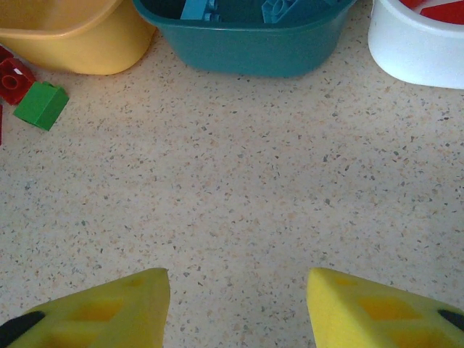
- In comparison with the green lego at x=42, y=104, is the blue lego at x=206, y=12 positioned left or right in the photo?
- Right
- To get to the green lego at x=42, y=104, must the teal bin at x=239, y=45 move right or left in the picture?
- Left
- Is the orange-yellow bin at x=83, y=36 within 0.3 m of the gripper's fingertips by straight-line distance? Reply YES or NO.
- YES
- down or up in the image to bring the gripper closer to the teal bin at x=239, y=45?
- Up
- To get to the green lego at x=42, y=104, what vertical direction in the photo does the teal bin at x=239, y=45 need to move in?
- Down
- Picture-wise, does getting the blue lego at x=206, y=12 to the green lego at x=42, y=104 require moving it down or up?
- Down
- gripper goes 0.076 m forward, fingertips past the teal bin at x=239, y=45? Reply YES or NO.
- NO
